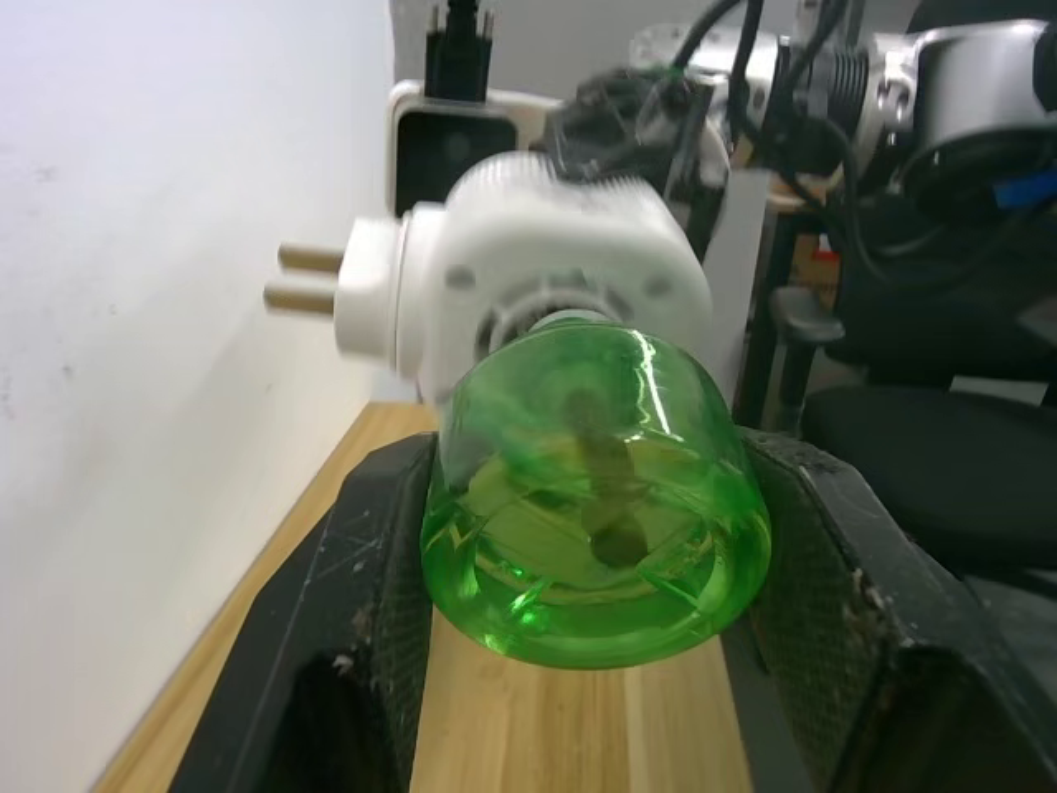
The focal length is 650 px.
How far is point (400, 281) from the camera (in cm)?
13.4
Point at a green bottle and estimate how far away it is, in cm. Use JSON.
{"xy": [597, 529], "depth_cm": 7.7}
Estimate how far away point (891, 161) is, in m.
0.279
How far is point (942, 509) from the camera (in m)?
0.822
